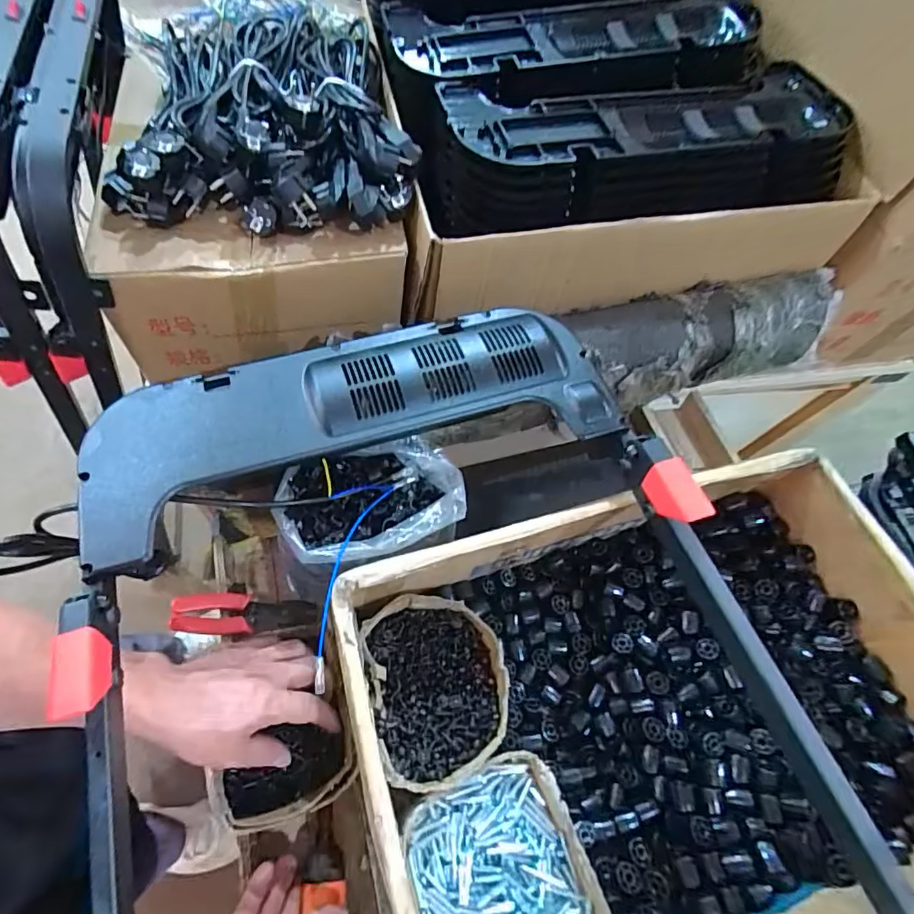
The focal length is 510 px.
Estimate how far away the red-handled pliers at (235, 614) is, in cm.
61.0
